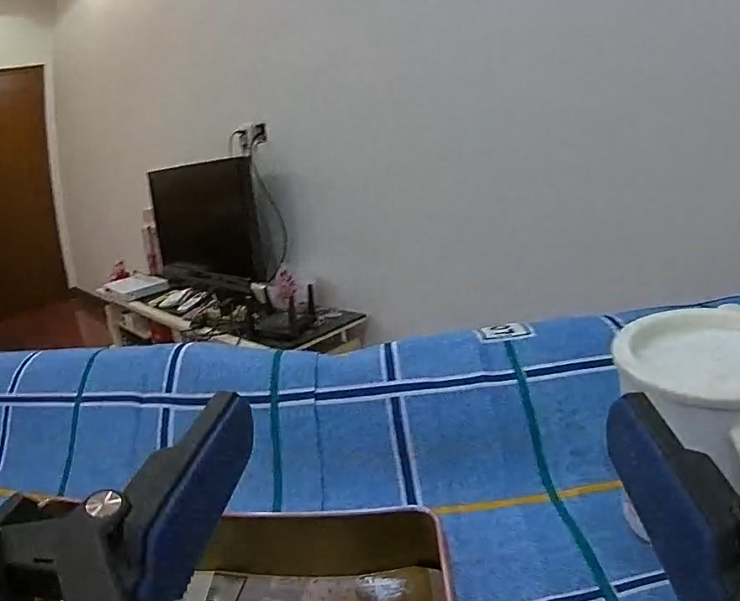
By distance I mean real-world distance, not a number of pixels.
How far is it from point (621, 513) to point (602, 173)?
0.990 metres

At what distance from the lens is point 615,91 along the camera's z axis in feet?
3.189

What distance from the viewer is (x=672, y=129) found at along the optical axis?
35.96 inches

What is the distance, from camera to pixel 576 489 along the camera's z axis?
26.3 centimetres

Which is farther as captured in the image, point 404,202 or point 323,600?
point 404,202

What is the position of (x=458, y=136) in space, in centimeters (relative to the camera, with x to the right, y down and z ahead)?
(22.6, -42.4, 127.7)

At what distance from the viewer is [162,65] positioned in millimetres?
2197

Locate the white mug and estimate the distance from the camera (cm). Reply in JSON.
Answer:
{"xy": [716, 386], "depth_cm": 17.0}

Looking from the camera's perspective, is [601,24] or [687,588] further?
[601,24]

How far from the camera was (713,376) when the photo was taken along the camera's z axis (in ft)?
0.585

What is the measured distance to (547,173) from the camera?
114.3cm

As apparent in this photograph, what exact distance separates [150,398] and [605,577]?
29.6cm

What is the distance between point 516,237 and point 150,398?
1.077m

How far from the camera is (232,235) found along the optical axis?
1.836 metres

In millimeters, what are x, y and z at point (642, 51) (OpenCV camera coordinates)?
(576, -531, 902)

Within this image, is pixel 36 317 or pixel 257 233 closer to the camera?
pixel 257 233

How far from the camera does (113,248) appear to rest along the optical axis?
10.094 feet

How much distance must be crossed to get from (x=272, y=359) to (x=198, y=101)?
2040 mm
